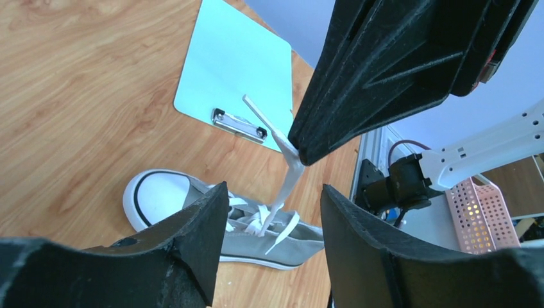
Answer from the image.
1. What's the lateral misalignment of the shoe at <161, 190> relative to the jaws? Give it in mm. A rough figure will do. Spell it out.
Left by one hundred twenty-two millimetres.
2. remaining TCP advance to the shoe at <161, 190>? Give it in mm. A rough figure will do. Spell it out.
Seventy-six millimetres.
